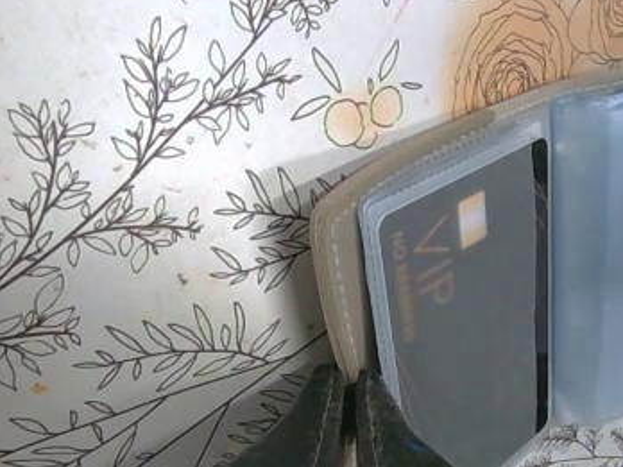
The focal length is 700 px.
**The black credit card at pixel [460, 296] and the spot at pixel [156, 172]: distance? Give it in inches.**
2.8 inches.

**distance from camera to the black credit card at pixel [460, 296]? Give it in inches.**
6.0 inches.

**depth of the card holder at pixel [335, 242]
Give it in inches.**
5.0 inches.

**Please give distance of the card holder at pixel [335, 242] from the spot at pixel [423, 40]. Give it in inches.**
1.8 inches.

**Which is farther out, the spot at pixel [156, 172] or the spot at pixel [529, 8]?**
The spot at pixel [529, 8].

